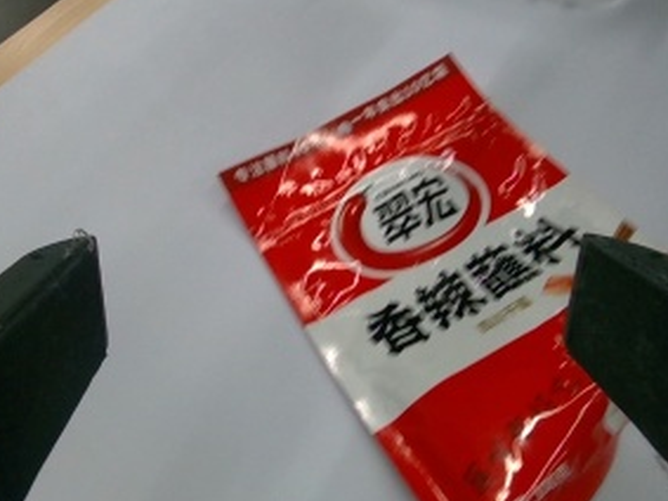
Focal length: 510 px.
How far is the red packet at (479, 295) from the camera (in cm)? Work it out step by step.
Real span ≈ 15.8 cm
Edges: (335, 379), (619, 215)
Span in pixels = √((619 - 335)² + (379 - 215)²) = 328 px
Depth = focal length · real span / span in pixels = 510 · 15.8 / 328 = 24.6 cm
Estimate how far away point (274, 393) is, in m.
0.229
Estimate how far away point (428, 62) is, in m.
0.337
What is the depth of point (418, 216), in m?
0.264
